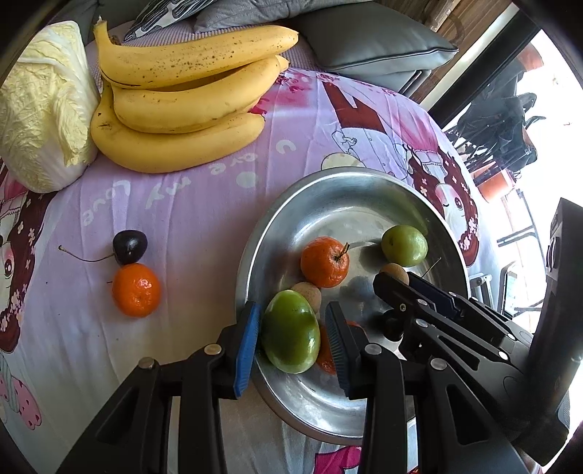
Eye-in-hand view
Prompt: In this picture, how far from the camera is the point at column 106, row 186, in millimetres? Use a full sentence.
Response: The camera is separated from the point at column 106, row 186 by 146 millimetres.

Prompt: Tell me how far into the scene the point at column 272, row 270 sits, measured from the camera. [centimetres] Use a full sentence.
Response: From the viewpoint of this photo, the point at column 272, row 270 is 16.2 centimetres away.

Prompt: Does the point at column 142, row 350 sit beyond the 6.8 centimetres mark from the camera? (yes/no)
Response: yes

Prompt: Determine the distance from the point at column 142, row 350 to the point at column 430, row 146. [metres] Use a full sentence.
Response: The distance of the point at column 142, row 350 from the point at column 430, row 146 is about 0.453 metres.

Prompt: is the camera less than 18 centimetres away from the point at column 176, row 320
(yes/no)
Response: yes

